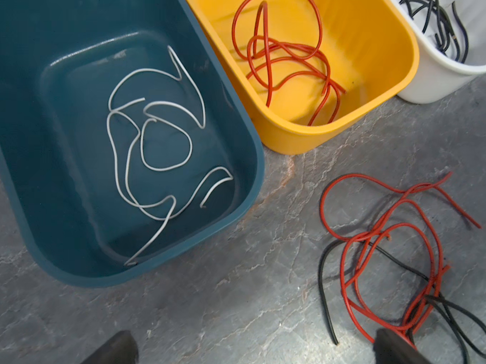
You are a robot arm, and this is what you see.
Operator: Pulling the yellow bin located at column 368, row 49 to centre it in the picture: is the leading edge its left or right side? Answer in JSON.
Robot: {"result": "left"}
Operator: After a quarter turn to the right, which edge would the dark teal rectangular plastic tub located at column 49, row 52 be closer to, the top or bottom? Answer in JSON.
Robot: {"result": "top"}
